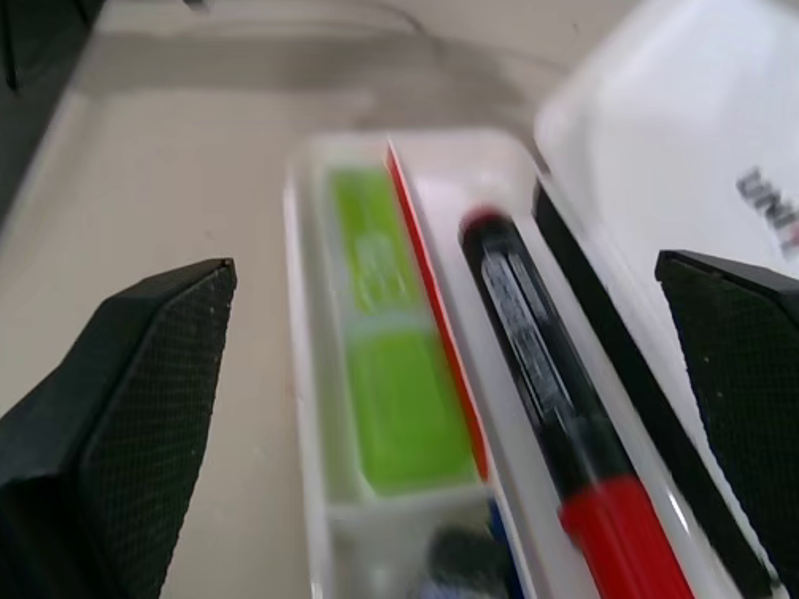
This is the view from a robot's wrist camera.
<question>Any idea how wide the green marker seen at (410, 423) is? Use inches. Leave out the unit.</question>
<answer>1.0</answer>
